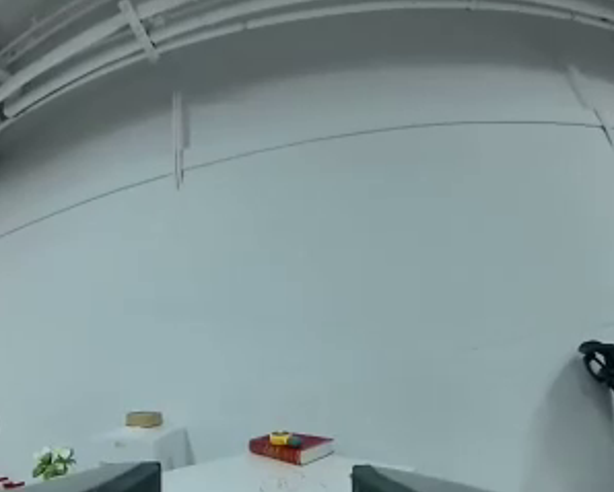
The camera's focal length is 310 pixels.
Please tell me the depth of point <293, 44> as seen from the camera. I'd estimate 199.7cm.
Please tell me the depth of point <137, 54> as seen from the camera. I'd estimate 154.3cm.
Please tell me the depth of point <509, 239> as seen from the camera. I'd estimate 140.1cm.
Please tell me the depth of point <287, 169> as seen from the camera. I'd estimate 161.7cm.
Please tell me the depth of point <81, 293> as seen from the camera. I'd estimate 146.2cm.
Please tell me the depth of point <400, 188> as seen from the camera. I'd estimate 153.1cm.
